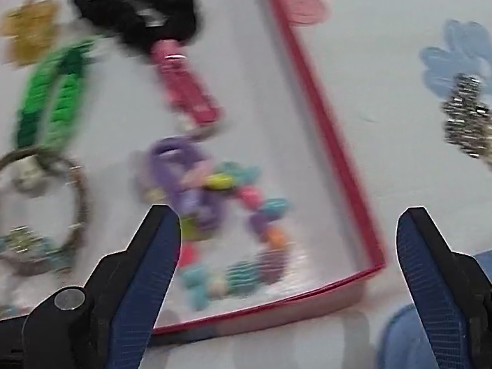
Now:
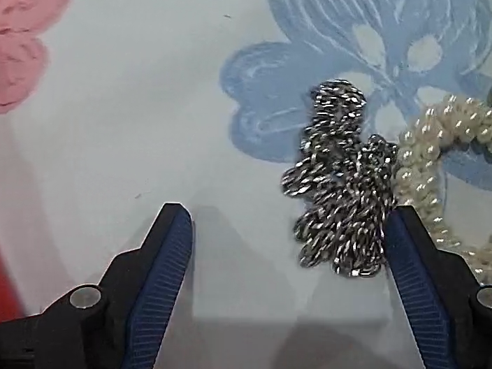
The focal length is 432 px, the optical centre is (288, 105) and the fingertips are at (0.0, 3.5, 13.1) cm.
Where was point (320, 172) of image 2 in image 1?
[458, 109]
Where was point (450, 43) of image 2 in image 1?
out of view
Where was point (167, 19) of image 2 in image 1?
[395, 20]
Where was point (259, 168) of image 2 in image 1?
[433, 96]
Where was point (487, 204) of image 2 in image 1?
out of view
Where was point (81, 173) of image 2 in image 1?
[348, 69]
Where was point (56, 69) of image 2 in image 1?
[334, 18]
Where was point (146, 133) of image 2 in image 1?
[383, 63]
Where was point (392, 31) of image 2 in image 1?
out of view
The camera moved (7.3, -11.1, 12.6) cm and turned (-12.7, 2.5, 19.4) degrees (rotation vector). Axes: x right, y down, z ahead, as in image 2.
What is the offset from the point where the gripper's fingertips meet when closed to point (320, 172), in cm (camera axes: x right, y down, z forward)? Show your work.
In image 1: (458, 109)
Lens distortion: small
Corrected for the turn = (458, 109) rotated by (12.7, -2.5, -19.4) degrees = (418, -41)
Parallax in y = -41 - 172 = -213 px
Pixels from centre = -41 - 105 = -146 px
Depth = (focal length * move down - pixels from centre * move ahead) / parallax = (432 * (-11.1) - (-146) * 12.6) / (-213) = (-4795.2 - (-1839.6)) / (-213) = -2955.6 / (-213) = 13.9 cm
Right of the camera = (x - centre x) * depth / focal length = (320 - 288) * 13.9 / 432 = 1.0 cm
Down from the camera = (y - centre y) * depth / focal length = (172 - 105) * 13.9 / 432 = 2.2 cm
From the fingertips = (right, down, depth) - fingertips = (1.0, 2.2, 13.9) - (0.0, 3.5, 13.1) = (1.0, -1.3, 0.8) cm
Between the fingers? maybe
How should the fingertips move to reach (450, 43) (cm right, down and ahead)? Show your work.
In image 1: out of view, so can't triangulate
Estimated depth ≈ 15.4 cm
Right of the camera ≈ 6.1 cm
Down from the camera ≈ -2.3 cm
From the fingertips = (right, down, depth) - fingertips = (6.1, -2.3, 15.4) - (0.0, 3.5, 13.1) = (6.1, -5.8, 2.3) cm
Between the fingers? no
